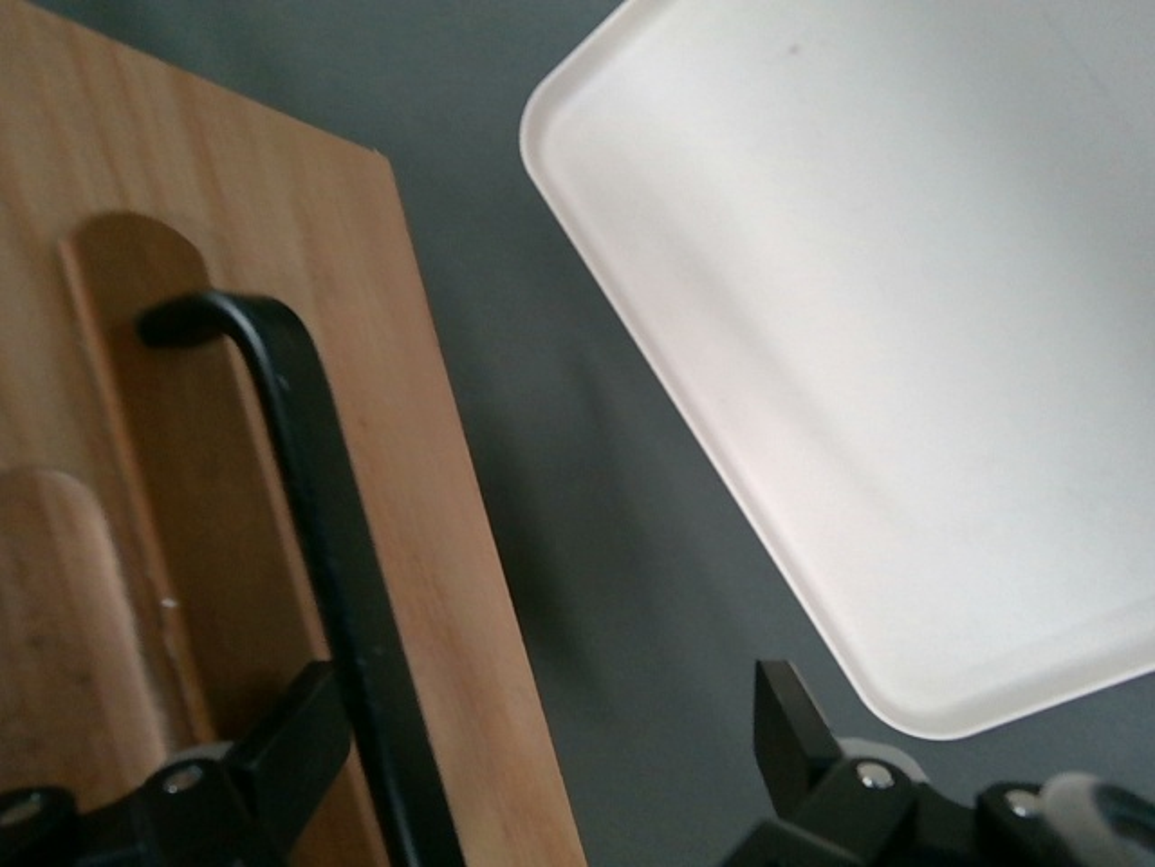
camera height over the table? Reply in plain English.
The lens's height over the table is 14 inches.

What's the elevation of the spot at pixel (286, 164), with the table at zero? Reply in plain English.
Measured up from the table, the spot at pixel (286, 164) is at 8 inches.

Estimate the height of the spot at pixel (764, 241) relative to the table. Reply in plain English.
The spot at pixel (764, 241) is 0 inches above the table.

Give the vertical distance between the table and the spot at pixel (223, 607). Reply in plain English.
The spot at pixel (223, 607) is 10 inches above the table.

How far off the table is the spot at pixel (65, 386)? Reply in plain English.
Relative to the table, the height of the spot at pixel (65, 386) is 11 inches.

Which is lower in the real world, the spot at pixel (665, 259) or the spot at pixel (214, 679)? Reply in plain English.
The one that's lower is the spot at pixel (665, 259).

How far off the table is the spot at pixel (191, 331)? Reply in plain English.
The spot at pixel (191, 331) is 10 inches above the table.

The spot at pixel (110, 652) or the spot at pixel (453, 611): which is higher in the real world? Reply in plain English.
The one that's higher is the spot at pixel (110, 652).

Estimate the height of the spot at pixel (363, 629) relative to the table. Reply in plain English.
Relative to the table, the height of the spot at pixel (363, 629) is 10 inches.

